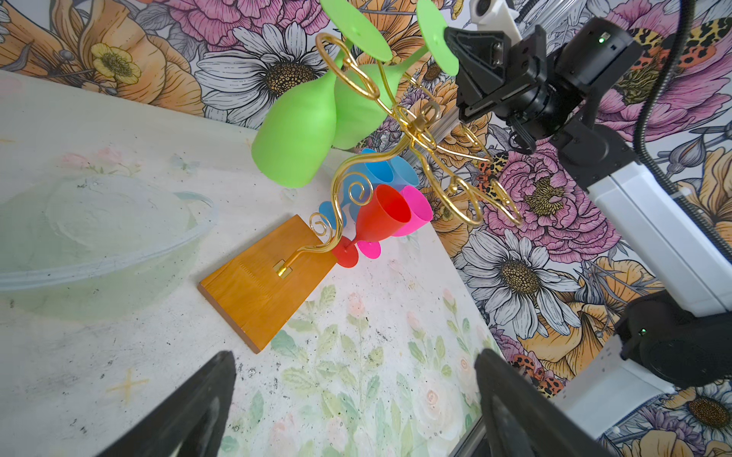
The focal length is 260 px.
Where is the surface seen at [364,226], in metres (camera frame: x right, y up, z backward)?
(0.014, -0.011, -0.479)

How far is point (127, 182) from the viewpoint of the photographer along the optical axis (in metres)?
0.375

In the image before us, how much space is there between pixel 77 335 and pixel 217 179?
0.273 metres

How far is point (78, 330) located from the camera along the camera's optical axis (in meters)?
0.271

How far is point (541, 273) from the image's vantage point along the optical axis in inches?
28.57

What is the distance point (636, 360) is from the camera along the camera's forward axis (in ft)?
1.085

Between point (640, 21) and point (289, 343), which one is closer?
point (289, 343)

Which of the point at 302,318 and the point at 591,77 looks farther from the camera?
the point at 302,318

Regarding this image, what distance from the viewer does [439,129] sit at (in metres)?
0.920

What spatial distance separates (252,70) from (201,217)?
0.974 ft

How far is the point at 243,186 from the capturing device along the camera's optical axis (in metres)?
0.494

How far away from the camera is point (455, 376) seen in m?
0.568

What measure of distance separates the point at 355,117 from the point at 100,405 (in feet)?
1.275

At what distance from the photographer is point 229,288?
361mm

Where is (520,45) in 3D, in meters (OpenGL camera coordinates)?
(0.183, 0.183, -0.287)

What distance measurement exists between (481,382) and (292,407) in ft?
1.114

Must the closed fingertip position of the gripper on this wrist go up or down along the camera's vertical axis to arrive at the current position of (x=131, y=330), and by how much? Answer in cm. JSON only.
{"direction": "down", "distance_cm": 6.8}

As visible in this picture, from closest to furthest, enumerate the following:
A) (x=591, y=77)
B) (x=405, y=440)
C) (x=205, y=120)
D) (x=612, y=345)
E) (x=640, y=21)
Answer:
(x=591, y=77)
(x=612, y=345)
(x=405, y=440)
(x=205, y=120)
(x=640, y=21)

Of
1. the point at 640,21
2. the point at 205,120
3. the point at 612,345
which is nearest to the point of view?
the point at 612,345

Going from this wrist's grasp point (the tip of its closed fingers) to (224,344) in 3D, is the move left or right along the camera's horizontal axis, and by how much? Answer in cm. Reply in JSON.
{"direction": "left", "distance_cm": 17.4}

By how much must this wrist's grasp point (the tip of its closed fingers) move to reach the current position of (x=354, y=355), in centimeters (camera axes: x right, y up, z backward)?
(-0.4, -16.9, -35.1)

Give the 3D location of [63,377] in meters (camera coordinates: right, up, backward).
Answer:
(-0.283, -0.143, -0.248)

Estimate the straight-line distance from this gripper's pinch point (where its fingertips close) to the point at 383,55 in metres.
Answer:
0.227

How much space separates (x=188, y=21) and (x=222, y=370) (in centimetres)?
52.8

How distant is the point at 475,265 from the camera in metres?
0.855

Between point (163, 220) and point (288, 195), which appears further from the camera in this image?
point (288, 195)

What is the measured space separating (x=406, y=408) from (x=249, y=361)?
0.288 meters
